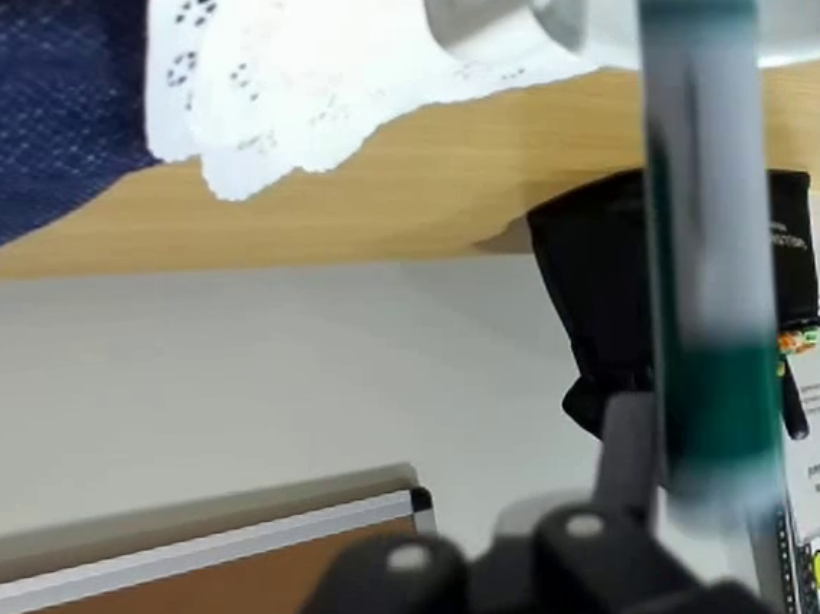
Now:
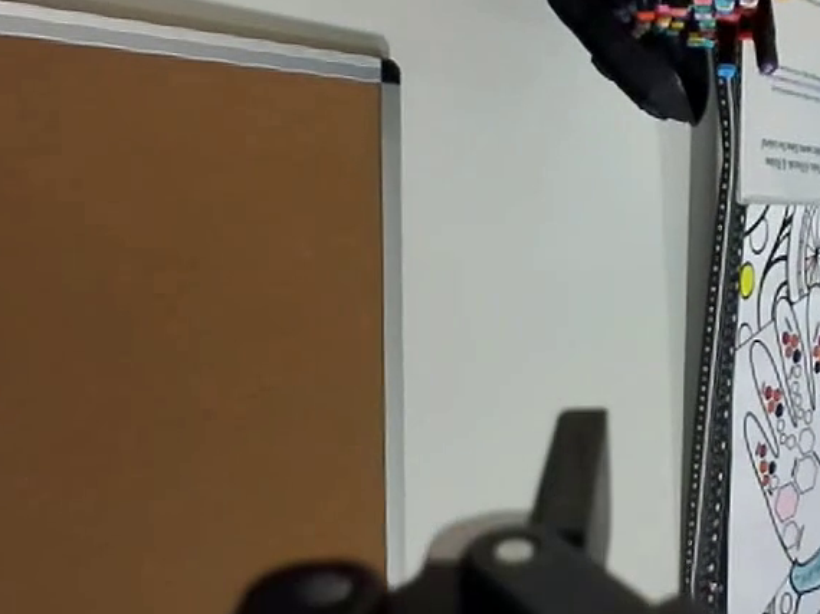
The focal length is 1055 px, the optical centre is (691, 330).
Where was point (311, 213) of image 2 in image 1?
out of view
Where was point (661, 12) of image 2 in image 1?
hidden
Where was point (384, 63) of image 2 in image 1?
[414, 493]
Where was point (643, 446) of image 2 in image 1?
out of view
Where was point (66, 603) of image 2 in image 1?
out of view
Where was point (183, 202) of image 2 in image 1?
out of view
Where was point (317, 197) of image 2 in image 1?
out of view
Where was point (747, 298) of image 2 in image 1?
out of view
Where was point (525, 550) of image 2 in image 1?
on the gripper
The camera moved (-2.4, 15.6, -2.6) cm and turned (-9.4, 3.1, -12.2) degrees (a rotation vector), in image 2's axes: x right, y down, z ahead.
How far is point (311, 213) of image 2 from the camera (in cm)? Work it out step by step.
Match in image 1: out of view, so can't triangulate
Estimated depth ≈ 81.3 cm
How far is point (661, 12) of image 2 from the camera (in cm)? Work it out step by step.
Match in image 1: hidden, so can't triangulate
Estimated depth ≈ 77.1 cm
